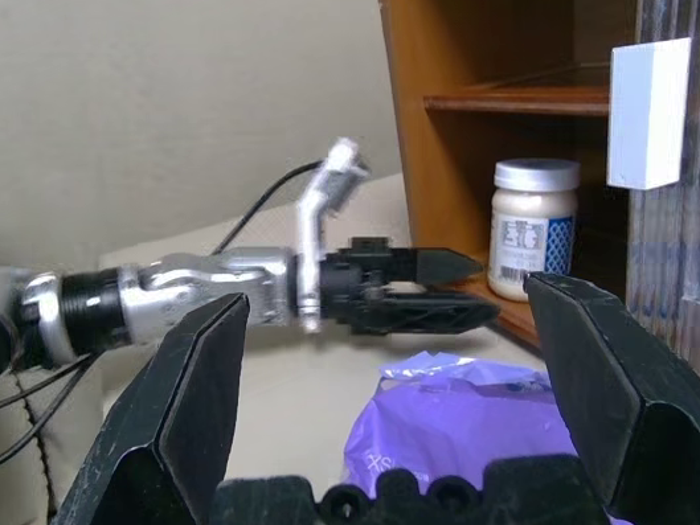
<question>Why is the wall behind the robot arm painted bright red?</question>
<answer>It isn't red; it's a plain greyish colour.</answer>
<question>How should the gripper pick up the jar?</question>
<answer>Grip it gently around its sides, keeping it upright.</answer>
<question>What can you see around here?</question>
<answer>There is a lidded jar in a wooden cabinet, a purple plastic package, a silver and black robot arm, some black cables, a clear plastic panel with a white block on it, and black gripper fingers.</answer>
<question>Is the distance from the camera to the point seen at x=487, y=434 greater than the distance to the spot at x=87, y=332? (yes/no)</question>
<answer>no</answer>
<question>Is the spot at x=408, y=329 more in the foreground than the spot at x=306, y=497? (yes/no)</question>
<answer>no</answer>
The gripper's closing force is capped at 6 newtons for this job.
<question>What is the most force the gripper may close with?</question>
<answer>The gripper may close with at most 6 newtons.</answer>
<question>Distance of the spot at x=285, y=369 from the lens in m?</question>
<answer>0.342</answer>
